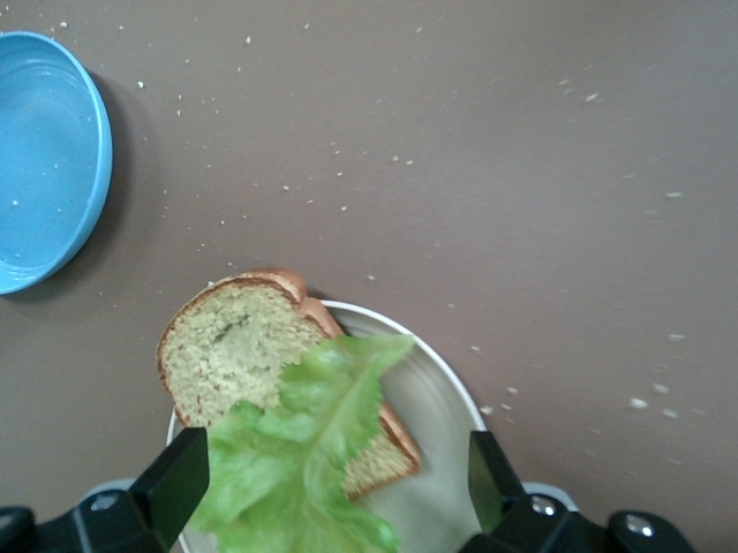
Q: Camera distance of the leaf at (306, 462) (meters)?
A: 0.188 m
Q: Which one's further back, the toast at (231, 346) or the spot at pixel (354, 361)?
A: The toast at (231, 346)
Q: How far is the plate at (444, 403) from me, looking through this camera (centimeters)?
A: 23.4 cm
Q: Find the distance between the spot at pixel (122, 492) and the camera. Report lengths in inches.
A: 4.4 in
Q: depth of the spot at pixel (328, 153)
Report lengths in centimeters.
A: 28.1 cm
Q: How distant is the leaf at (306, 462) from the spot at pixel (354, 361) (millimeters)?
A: 49 mm
